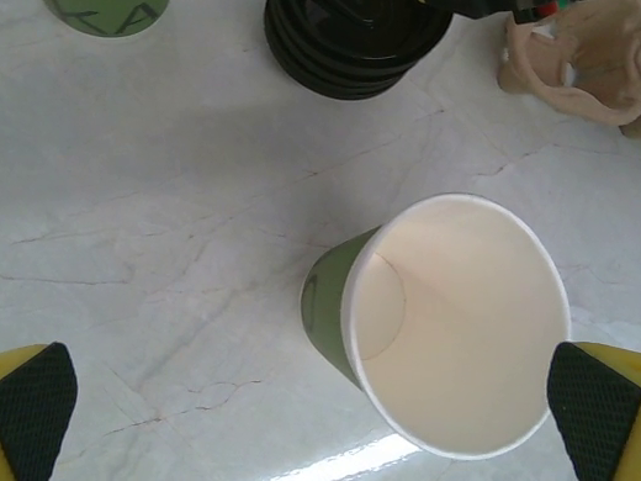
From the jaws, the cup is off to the right as seen in the photo.
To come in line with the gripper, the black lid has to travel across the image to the left.
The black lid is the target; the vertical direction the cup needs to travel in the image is up.
